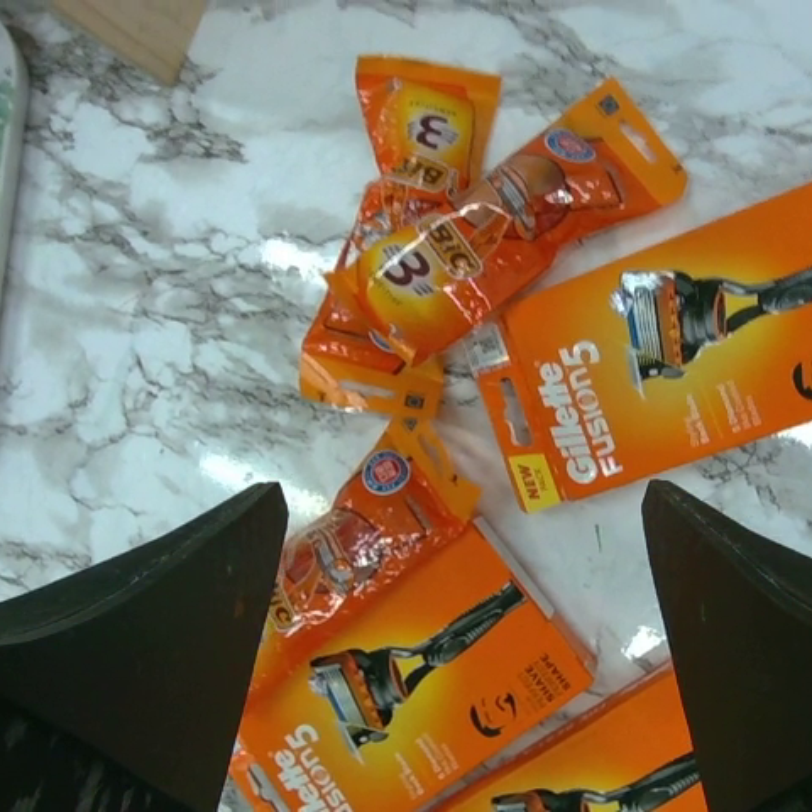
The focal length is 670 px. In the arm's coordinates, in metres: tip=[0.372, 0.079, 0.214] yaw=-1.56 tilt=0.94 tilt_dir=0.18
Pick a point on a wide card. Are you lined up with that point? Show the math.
Wide card: pixel (408, 677)
Going straight down, the gripper lands at: (559, 468)
Error right in the image ≈ -0.078 m
Error up in the image ≈ -0.104 m
Image right, in the arm's axes = (cos(yaw), sin(yaw)) = (cos(-1.56), sin(-1.56)) = (0.011, -1.000)
Image up, in the arm's axes = (-sin(yaw), cos(yaw)) = (1.000, 0.011)
Move = error right * image right + error up * image up = -0.078 * (0.011, -1.000) + (-0.104) * (1.000, 0.011) = (-0.105, 0.077) m
Goal = tip + move = (0.372, 0.079) + (-0.105, 0.077) = (0.267, 0.156) m
Length of the move = sqrt((-0.105)^2 + 0.077^2) = 0.130 m
Lined up (within 0.02 m)? 0.130 >= 0.02, so no
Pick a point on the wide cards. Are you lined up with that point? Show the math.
Wide cards: pixel (721, 347)
Going straight down, the gripper lands at: (559, 468)
Error right in the image ≈ 0.075 m
Error up in the image ≈ 0.054 m
Image right, in the arm's axes = (cos(yaw), sin(yaw)) = (cos(-1.56), sin(-1.56)) = (0.011, -1.000)
Image up, in the arm's axes = (-sin(yaw), cos(yaw)) = (1.000, 0.011)
Move = error right * image right + error up * image up = 0.075 * (0.011, -1.000) + 0.054 * (1.000, 0.011) = (0.055, -0.074) m
Goal = tip + move = (0.372, 0.079) + (0.055, -0.074) = (0.427, 0.005) m
Length of the move = sqrt(0.055^2 + (-0.074)^2) = 0.092 m
Lined up (within 0.02 m)? 0.092 >= 0.02, so no
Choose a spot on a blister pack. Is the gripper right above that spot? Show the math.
Blister pack: pixel (357, 542)
Going straight down, the gripper lands at: (559, 468)
Error right in the image ≈ -0.098 m
Error up in the image ≈ -0.035 m
Image right, in the arm's axes = (cos(yaw), sin(yaw)) = (cos(-1.56), sin(-1.56)) = (0.011, -1.000)
Image up, in the arm's axes = (-sin(yaw), cos(yaw)) = (1.000, 0.011)
Move = error right * image right + error up * image up = -0.098 * (0.011, -1.000) + (-0.035) * (1.000, 0.011) = (-0.036, 0.098) m
Goal = tip + move = (0.372, 0.079) + (-0.036, 0.098) = (0.336, 0.177) m
Length of the move = sqrt((-0.036)^2 + 0.098^2) = 0.104 m
Lined up (within 0.02 m)? 0.104 >= 0.02, so no
